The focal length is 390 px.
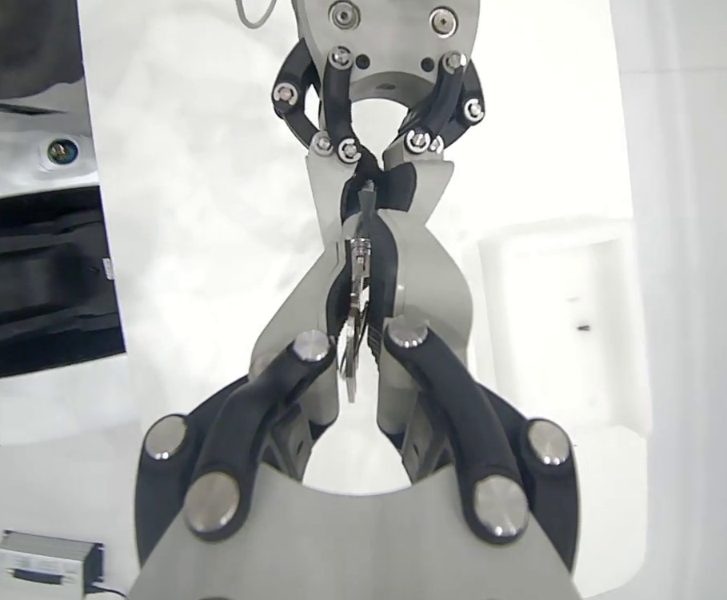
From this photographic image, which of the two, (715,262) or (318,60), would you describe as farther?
(715,262)

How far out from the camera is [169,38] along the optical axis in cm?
35.4

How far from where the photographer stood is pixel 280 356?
88mm

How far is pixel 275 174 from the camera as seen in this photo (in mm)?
393

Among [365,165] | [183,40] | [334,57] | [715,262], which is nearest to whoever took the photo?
[334,57]

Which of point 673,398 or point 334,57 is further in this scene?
point 673,398

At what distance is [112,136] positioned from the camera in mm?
368

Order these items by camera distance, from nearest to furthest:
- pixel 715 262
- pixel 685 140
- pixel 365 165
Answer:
pixel 365 165 < pixel 685 140 < pixel 715 262

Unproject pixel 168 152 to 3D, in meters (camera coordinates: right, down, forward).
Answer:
(-0.205, -0.151, 0.377)

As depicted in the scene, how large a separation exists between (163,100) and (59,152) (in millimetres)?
376

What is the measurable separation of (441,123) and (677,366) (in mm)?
1472

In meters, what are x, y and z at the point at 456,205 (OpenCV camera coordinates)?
(0.102, -0.105, 0.419)

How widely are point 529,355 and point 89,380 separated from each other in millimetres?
728

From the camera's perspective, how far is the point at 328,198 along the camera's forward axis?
14.8 cm

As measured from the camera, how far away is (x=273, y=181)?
15.54 inches

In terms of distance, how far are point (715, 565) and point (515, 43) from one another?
2002 mm

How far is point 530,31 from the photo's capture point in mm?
386

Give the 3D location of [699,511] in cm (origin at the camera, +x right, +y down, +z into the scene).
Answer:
(118.0, 75.6, 133.6)

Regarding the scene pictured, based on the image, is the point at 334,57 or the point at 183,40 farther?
the point at 183,40

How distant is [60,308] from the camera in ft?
2.371

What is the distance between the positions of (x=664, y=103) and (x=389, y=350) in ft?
4.665

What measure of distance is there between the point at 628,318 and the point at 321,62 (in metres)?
0.435

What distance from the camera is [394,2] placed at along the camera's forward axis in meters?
0.125
